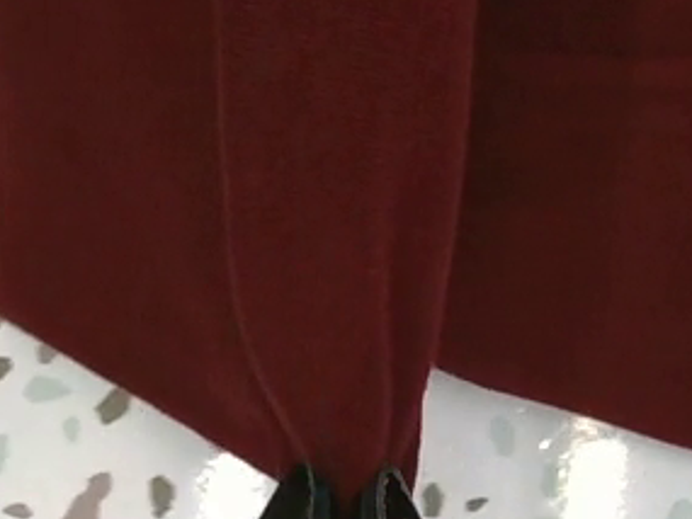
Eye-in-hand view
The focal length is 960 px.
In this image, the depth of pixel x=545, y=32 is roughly 24.1 centimeters.
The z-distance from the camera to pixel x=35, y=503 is 28.3 centimeters.
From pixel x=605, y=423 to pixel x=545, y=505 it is 2.9 centimeters.
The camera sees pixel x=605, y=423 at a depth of 25.6 centimeters.
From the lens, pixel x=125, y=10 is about 25.1 centimeters away.
